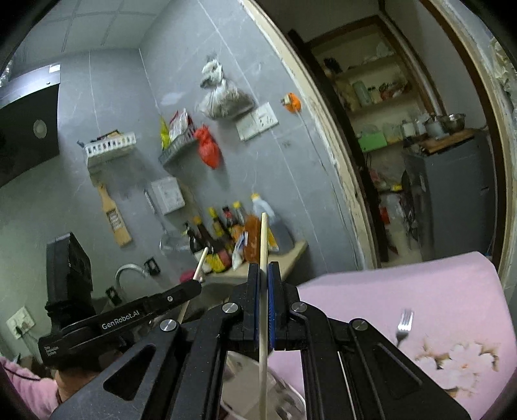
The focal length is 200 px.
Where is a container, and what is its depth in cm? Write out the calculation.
Position in the image: (280, 242)
Edge pixels: (258, 194), (284, 253)
Apparent span = √((284 − 258)² + (253 − 194)²) = 64 px
True span ≈ 24.7 cm
Depth = focal length × true span ÷ apparent span = 200 × 24.7 ÷ 64 = 77.2 cm
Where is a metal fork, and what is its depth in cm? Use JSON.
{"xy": [406, 320], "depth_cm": 25.5}
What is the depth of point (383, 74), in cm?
120.3
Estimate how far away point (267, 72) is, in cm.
57.4
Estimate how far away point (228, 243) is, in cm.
90.0
